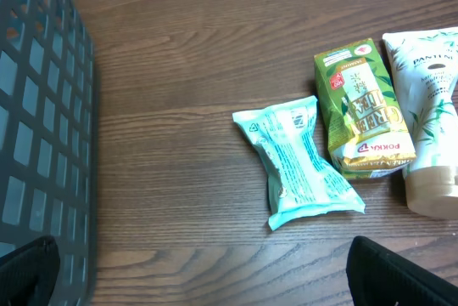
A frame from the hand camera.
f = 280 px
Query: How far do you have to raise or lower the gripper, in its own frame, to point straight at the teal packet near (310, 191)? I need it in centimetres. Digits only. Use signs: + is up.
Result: -6.2
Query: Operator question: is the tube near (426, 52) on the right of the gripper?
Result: Yes.
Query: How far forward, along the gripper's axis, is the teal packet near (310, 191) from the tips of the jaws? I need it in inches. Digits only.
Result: 5.1
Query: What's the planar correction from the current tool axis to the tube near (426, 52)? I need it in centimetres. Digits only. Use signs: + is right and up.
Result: +22.7, +4.3
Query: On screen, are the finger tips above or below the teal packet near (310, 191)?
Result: Below.
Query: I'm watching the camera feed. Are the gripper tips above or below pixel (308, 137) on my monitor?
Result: Below.
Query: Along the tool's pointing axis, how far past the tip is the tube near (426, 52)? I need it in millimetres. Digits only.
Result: 218
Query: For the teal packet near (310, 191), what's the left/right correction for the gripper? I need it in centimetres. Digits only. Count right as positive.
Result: +9.8
